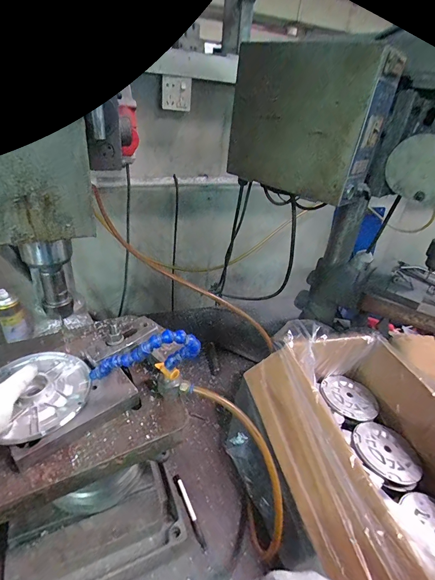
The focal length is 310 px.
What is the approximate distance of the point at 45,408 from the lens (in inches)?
15.27

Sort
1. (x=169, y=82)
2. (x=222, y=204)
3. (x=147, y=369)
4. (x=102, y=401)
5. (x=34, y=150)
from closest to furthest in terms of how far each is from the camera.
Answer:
(x=34, y=150), (x=102, y=401), (x=147, y=369), (x=169, y=82), (x=222, y=204)

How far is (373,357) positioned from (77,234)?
2.349 ft

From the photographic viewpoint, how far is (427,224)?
3.713 ft

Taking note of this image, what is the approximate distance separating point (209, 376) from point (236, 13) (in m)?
1.23

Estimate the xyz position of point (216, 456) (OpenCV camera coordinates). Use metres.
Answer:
(-0.003, 0.377, 0.703)

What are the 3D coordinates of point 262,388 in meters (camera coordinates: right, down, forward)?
(0.098, 0.214, 0.678)

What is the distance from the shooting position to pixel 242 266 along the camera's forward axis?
1377 millimetres

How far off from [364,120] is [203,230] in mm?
729

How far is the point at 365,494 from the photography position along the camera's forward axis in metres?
0.46

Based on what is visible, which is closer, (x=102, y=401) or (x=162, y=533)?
(x=102, y=401)

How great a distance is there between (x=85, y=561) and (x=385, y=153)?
912 mm

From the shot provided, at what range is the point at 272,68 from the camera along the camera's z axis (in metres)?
0.60

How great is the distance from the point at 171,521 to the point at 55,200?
0.58 metres

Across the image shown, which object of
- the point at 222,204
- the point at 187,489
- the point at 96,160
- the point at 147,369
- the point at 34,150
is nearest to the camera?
the point at 34,150

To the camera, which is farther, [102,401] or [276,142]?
[276,142]

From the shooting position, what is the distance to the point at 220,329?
109.6 cm

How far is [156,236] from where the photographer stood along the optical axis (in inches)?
44.99

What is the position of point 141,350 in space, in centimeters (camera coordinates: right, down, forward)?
(-8.3, 6.7, 34.3)

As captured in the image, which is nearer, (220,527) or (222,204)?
(220,527)

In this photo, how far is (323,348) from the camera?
0.76 m

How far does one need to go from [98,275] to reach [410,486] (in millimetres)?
1042

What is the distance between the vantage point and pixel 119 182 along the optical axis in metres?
0.98
